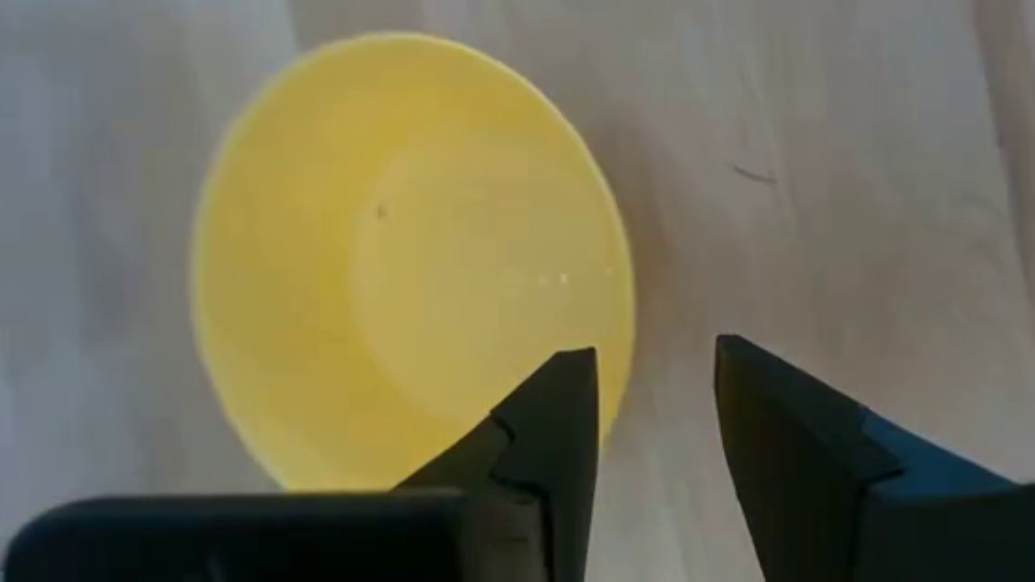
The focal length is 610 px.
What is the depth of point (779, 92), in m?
0.153
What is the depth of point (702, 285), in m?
0.163
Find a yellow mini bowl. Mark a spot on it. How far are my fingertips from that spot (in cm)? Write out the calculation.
Where the fingertips would meet: pixel (648, 357), depth: about 11.0 cm
Yellow mini bowl: pixel (410, 264), depth: about 18.6 cm
Forward = object depth - fingertip depth = 18.6 - 11.0 = 7.6 cm
Right of the fingertips: about -6.6 cm
Down from the fingertips: about -1.5 cm
Straight-line distance = sqrt(forward^2 + right^2 + down^2) = sqrt(7.6^2 + (-6.6)^2 + (-1.5)^2) = 10.2 cm
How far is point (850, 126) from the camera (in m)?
0.148
